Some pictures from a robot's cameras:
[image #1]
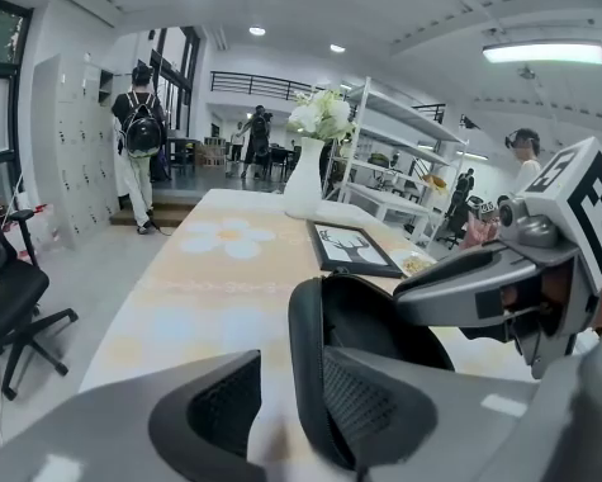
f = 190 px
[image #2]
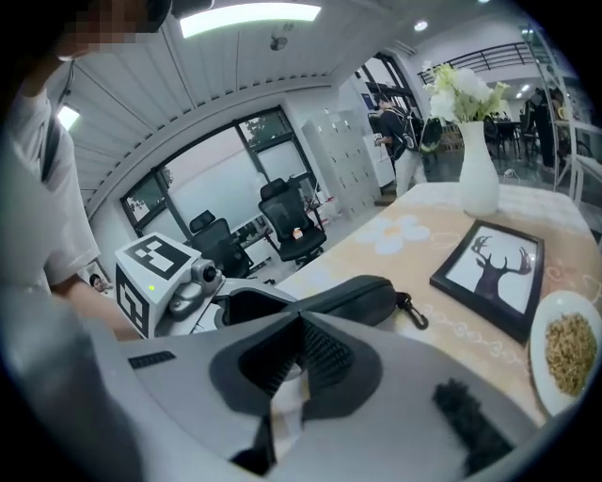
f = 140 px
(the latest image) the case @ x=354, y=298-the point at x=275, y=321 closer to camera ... point at x=275, y=321
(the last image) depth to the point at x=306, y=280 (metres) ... 0.32
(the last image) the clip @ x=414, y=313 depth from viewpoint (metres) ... 0.15
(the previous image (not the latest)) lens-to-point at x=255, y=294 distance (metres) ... 0.22
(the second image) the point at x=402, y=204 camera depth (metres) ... 0.41
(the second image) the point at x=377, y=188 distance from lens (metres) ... 2.42
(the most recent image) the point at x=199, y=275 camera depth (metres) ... 0.12
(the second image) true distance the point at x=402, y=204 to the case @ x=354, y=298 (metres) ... 0.44
